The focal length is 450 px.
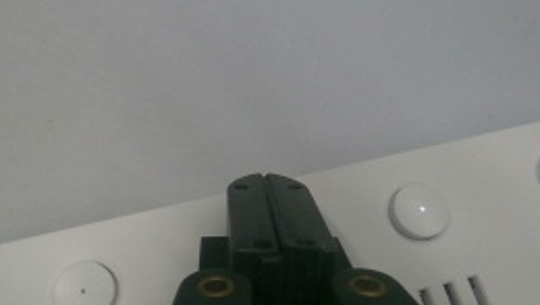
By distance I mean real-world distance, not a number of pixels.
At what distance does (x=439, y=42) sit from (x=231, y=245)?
0.140m

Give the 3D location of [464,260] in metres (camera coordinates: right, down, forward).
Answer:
(0.047, 0.026, 0.114)

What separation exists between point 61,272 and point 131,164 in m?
0.052

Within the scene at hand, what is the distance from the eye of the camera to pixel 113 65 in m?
0.160

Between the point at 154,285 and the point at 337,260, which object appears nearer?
the point at 337,260

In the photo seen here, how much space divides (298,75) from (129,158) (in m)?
0.067

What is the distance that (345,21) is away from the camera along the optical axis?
0.181 meters

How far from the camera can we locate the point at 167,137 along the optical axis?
0.151 meters

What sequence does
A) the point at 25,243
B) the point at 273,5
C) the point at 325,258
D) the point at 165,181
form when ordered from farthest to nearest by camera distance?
the point at 273,5, the point at 165,181, the point at 25,243, the point at 325,258

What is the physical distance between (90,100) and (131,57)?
0.90 inches

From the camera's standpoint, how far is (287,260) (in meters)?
0.069

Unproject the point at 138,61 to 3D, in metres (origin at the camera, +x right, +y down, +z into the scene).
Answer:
(-0.048, -0.033, 0.162)

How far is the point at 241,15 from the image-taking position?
0.580 ft

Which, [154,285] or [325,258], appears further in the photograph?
[154,285]

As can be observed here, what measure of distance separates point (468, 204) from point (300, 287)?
69mm

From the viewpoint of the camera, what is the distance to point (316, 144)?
0.517 feet

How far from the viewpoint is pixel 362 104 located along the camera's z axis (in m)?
0.166

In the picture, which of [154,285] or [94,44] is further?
[94,44]

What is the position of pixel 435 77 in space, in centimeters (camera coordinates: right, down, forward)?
(5.9, -2.7, 17.5)

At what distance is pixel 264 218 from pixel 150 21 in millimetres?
118

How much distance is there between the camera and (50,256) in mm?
102

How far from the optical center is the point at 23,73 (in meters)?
0.154

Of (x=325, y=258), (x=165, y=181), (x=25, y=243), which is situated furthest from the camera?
(x=165, y=181)
